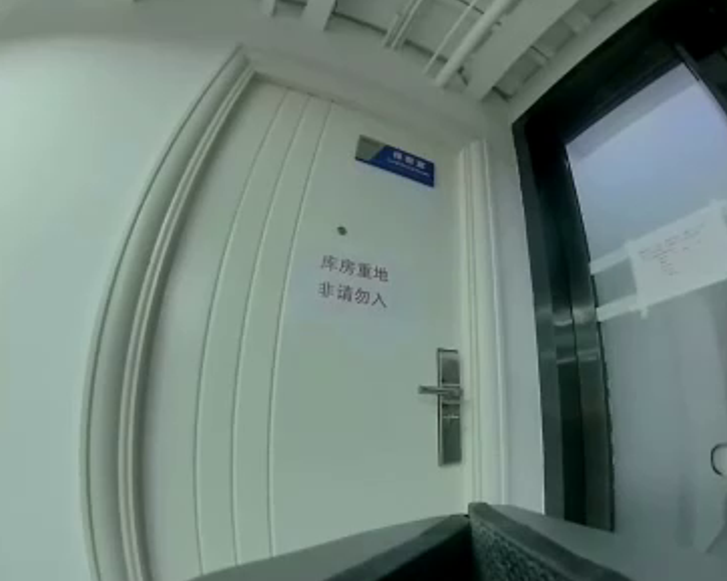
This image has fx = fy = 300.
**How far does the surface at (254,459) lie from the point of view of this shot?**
61.2cm

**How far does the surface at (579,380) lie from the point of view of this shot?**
82.6cm

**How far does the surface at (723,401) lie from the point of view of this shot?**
37.5cm

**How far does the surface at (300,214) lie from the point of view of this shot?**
88.9cm

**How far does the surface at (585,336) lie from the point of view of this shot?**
86.0cm

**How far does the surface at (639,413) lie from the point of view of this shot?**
59.6cm

